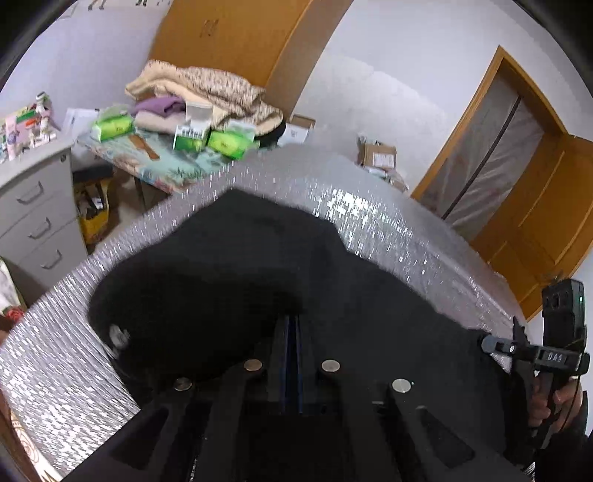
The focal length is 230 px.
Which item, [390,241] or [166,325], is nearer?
[166,325]

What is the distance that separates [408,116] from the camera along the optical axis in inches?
41.54

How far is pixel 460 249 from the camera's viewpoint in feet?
1.547

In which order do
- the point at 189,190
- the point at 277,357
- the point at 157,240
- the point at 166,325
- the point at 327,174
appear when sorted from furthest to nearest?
1. the point at 327,174
2. the point at 189,190
3. the point at 157,240
4. the point at 166,325
5. the point at 277,357

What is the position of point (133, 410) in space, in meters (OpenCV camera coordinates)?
(-0.079, 0.074, 0.072)

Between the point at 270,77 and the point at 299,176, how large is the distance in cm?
74.0

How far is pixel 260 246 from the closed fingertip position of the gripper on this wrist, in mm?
51

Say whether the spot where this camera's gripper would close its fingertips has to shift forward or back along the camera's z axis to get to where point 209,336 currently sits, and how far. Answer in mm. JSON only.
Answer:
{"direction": "back", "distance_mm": 28}

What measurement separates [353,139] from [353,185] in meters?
1.091

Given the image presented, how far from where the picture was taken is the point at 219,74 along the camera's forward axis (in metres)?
0.548

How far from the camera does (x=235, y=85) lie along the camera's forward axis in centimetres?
53.3

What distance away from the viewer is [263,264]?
13.6 centimetres

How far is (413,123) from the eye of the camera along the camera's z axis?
1.068m

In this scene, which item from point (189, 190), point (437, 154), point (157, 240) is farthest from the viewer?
point (437, 154)

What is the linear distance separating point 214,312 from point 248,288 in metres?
0.023

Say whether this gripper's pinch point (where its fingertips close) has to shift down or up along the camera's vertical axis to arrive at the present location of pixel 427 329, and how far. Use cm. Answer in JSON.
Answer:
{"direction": "down", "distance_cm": 2.3}

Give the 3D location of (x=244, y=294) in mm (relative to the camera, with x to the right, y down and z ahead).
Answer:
(-27, 19, 121)

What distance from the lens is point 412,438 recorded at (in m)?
0.040

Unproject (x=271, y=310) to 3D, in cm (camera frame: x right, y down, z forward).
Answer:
(-1.2, 2.7, 11.9)

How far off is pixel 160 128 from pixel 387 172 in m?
1.131

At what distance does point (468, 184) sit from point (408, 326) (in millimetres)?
1873

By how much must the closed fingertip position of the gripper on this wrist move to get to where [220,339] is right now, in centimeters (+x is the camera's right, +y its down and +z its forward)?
(-3.6, 0.5, -2.7)

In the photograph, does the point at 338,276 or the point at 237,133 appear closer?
the point at 338,276

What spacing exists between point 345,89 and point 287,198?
1.304 m

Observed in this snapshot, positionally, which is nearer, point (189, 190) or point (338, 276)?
point (338, 276)

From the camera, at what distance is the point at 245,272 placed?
129 mm

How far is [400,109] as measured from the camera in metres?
1.048
